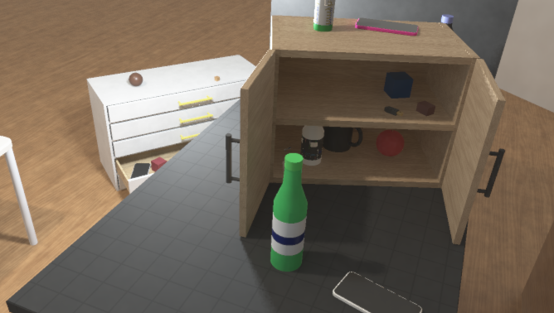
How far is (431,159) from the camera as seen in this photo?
122.2 centimetres

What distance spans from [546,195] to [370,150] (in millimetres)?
1536

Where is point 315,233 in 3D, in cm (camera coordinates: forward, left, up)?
(101.3, -8.0, -15.8)

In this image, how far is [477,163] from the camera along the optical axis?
2.955 feet

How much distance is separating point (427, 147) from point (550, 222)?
1.294 m

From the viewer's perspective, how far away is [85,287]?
86.1 cm

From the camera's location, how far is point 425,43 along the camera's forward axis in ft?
3.497

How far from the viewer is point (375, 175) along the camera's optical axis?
1.180m

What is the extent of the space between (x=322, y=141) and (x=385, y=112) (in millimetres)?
163

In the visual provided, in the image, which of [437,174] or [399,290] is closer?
[399,290]

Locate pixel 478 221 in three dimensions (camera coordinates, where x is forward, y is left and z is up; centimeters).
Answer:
(217.4, -89.3, -28.8)

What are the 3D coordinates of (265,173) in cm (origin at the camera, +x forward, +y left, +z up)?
(109.3, 2.4, -3.8)

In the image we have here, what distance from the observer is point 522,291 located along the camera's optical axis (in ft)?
5.924

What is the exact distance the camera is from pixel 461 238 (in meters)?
0.989

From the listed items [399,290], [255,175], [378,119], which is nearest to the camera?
[399,290]

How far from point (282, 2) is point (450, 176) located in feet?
2.753

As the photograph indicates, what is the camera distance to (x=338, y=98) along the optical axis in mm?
1175

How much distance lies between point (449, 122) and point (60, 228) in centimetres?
160.2

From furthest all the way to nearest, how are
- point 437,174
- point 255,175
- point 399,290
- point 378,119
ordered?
point 437,174, point 378,119, point 255,175, point 399,290

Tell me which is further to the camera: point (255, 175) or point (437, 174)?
point (437, 174)

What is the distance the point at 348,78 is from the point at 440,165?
323 millimetres

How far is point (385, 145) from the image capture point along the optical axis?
122.2 centimetres
